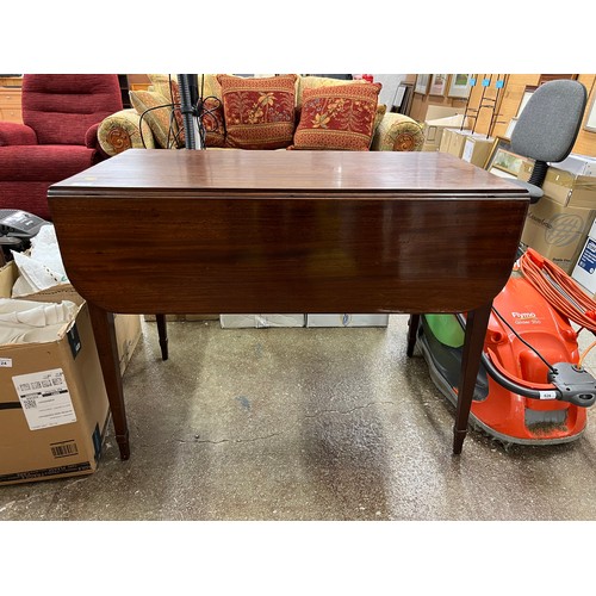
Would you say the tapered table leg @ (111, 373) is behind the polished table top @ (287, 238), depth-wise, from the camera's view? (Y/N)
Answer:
Y
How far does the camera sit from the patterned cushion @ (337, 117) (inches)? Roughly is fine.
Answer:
85 inches, roughly.
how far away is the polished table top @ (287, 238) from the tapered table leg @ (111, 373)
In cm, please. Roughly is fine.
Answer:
It's about 54 centimeters.
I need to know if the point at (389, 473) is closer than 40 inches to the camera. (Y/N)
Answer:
N
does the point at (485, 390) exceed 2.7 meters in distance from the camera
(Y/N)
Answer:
N
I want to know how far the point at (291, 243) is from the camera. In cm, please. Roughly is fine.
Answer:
That's 108 centimeters.
